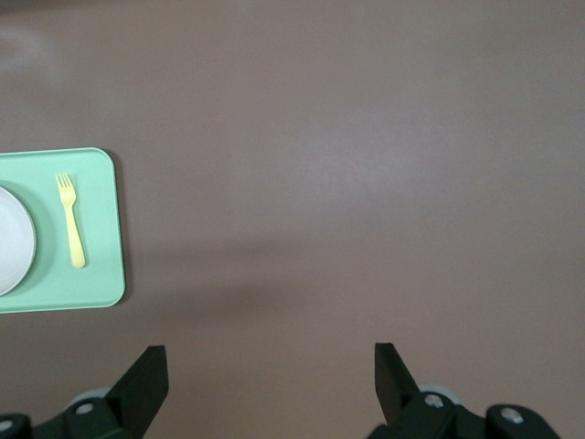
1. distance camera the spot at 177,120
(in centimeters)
57.9 cm
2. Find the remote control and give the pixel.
I don't see any remote control in this image.
